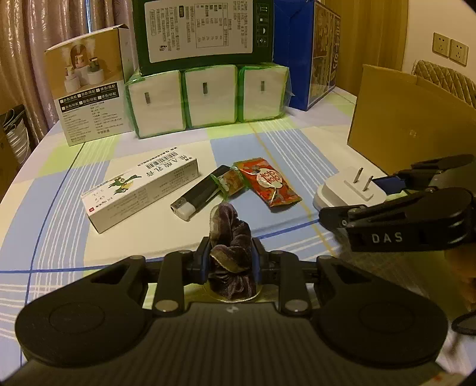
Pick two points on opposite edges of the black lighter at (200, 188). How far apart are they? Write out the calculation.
Real span ≈ 2.1 cm
Edges: (196, 183), (210, 198)
Span in the image = sqrt((210 - 196)^2 + (198 - 183)^2) = 21 px
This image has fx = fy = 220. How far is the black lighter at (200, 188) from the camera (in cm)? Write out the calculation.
Distance from the camera = focal length * real span / span in the image = 220 * 2.1 / 21 = 22.0 cm
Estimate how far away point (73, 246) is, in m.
0.17
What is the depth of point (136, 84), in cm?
26.5
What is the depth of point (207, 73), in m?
0.29
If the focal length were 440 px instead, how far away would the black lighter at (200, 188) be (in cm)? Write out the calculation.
Distance from the camera = focal length * real span / span in the image = 440 * 2.1 / 21 = 44.0 cm
